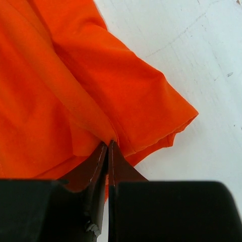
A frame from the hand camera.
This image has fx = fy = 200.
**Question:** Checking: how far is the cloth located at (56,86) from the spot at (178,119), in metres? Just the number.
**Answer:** 0.113

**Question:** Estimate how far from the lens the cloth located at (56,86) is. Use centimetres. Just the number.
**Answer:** 16.2

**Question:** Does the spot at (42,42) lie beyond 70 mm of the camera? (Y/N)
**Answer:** Y.

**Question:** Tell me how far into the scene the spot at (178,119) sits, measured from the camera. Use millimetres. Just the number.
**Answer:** 187

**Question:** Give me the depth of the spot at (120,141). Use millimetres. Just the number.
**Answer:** 189

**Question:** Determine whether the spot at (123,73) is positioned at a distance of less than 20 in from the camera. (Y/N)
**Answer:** Y.

